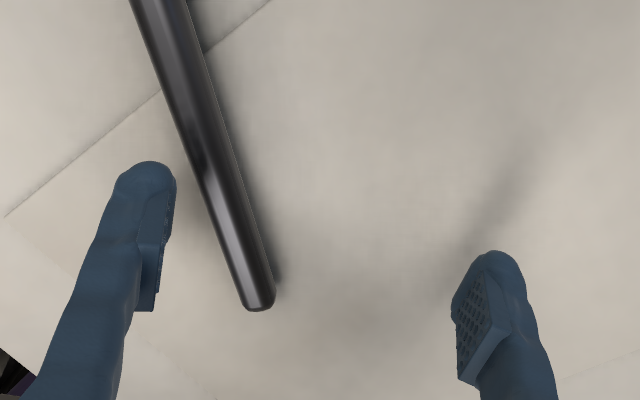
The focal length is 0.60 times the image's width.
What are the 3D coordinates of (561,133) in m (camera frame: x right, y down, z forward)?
(0.087, -0.024, 0.140)

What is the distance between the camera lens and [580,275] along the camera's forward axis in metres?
0.17

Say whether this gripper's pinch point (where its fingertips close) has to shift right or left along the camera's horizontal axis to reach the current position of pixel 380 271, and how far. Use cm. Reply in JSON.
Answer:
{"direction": "right", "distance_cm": 2.5}

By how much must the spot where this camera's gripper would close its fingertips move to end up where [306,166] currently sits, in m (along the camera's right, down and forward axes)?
(-0.006, -0.027, 0.013)

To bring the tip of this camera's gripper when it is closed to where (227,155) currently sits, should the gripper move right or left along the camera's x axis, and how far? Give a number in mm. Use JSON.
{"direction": "left", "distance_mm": 33}

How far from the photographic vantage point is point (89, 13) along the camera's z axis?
128 millimetres

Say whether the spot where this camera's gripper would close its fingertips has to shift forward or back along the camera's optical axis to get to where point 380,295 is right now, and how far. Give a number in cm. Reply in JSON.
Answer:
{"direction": "forward", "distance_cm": 4.0}

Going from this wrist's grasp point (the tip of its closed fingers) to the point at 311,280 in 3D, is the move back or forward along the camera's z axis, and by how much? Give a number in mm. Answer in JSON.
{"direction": "forward", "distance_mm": 37}

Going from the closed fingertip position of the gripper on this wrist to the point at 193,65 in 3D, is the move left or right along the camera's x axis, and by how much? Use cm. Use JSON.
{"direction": "left", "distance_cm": 4.0}

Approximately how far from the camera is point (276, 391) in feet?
0.67

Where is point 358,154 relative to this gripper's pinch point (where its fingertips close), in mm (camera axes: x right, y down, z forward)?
(13, -31, 10)

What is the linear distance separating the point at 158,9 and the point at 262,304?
111 millimetres

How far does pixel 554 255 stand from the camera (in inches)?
6.44

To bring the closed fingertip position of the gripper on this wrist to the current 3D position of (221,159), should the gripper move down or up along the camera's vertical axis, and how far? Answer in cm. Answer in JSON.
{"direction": "up", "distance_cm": 2.8}

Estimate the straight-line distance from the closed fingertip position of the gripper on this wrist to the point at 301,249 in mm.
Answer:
32

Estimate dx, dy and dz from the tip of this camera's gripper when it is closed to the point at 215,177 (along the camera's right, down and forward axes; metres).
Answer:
(-0.037, -0.022, -0.001)

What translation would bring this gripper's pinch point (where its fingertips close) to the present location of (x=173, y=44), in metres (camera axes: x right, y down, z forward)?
(-0.045, -0.061, -0.019)

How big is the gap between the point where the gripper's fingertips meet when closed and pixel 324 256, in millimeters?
32

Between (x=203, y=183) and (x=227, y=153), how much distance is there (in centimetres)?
1.3
